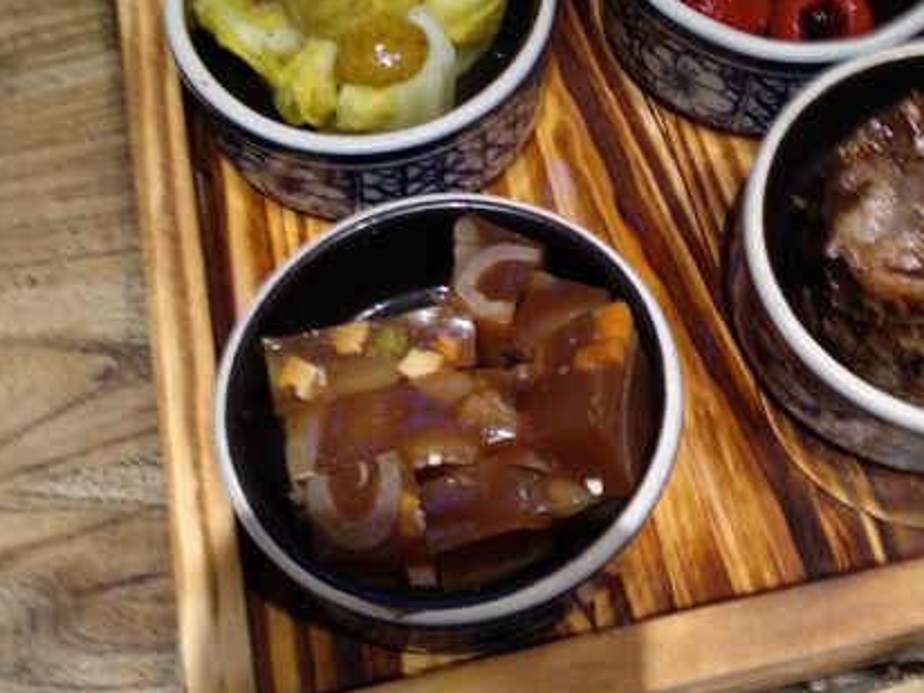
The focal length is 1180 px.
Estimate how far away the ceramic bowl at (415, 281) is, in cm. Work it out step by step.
Edges: (211, 413), (683, 413)
Actual size ~ 11.5 cm
Size in pixels = 683 - 211 = 472 px
Distance from the camera = focal length * actual size / size in pixels = 1180 * 11.5 / 472 = 28.8 cm
